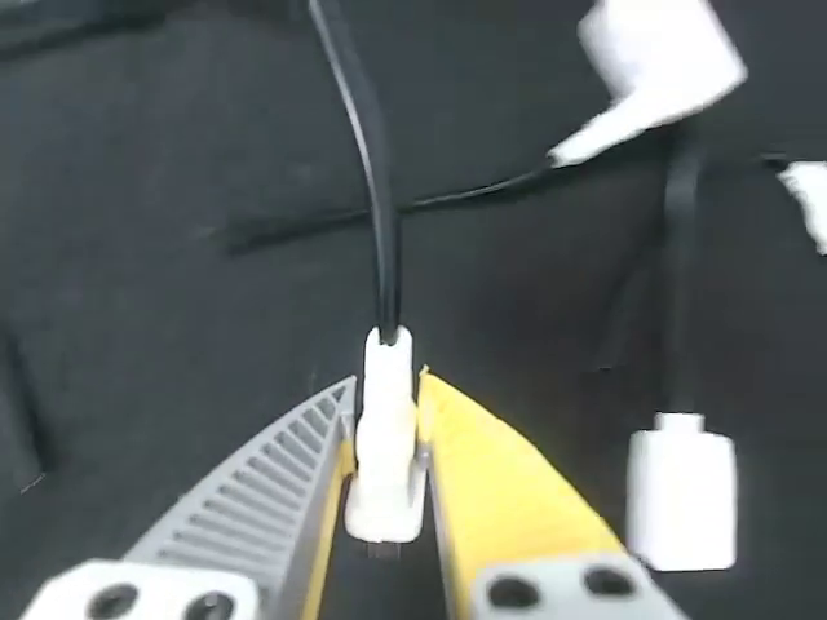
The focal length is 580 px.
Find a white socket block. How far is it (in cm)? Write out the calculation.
Pixel: (681, 496)
Endpoints: (681, 413), (681, 571)
Size in the image = 571 - 413 = 158 px
True size ≈ 5.6 cm
Depth = focal length * true size / size in the image = 580 * 5.6 / 158 = 20.6 cm
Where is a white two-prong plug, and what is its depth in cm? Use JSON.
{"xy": [384, 452], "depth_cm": 11.9}
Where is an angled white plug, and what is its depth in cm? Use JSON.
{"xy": [660, 58], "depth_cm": 20.5}
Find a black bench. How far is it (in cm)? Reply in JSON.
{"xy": [154, 258], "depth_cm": 20.5}
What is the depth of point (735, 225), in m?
0.236
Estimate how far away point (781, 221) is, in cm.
23.9
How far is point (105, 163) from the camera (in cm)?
20.3
